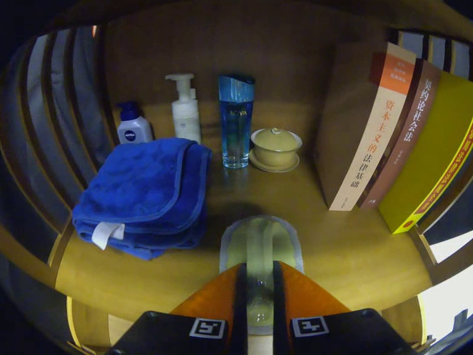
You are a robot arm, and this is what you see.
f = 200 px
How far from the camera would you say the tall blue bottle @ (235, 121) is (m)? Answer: Roughly 0.288 m.
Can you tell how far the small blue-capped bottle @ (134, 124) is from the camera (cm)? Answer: Roughly 28.6 cm.
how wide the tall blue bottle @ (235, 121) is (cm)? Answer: Roughly 4.7 cm.
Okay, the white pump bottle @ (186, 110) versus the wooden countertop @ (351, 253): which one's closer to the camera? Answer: The wooden countertop.
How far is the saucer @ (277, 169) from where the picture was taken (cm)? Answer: Roughly 34.1 cm.
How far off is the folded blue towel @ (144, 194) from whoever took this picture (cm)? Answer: Roughly 20.1 cm.
